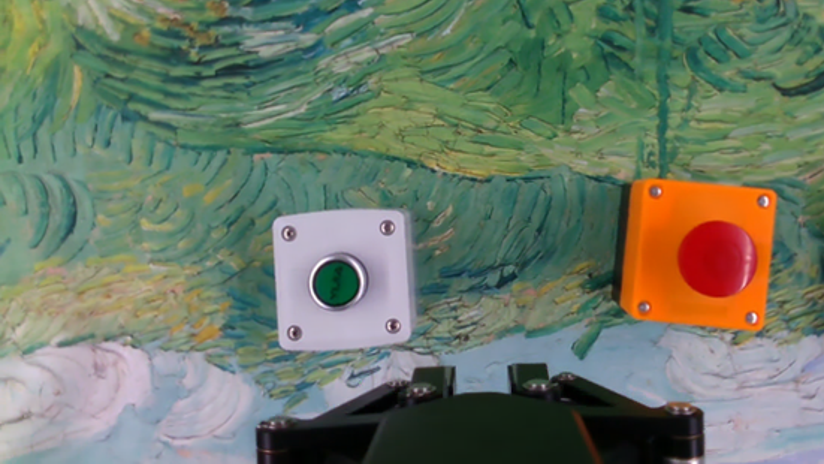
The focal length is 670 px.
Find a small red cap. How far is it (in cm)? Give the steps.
Location: (715, 252)
Endpoints: (679, 259), (755, 259)
Span in the image = 755 - 679 = 76 px
Physical span: about 3.9 cm
Distance from the camera = focal length * physical span / span in the image = 670 * 3.9 / 76 = 34.4 cm
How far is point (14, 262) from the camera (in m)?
0.43
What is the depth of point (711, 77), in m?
0.43
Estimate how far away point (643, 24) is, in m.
0.43
